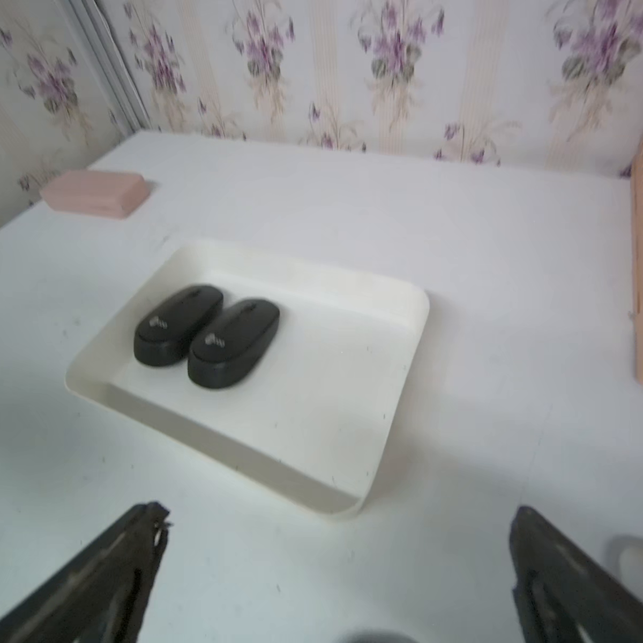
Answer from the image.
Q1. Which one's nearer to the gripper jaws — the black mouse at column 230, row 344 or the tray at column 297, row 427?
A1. The tray.

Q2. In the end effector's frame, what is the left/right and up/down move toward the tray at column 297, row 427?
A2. Left 2.3 cm and down 11.1 cm.

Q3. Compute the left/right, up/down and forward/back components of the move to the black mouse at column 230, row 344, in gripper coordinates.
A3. Left 8.3 cm, down 6.8 cm and forward 20.4 cm.

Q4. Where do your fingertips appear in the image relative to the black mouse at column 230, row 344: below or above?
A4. Below.

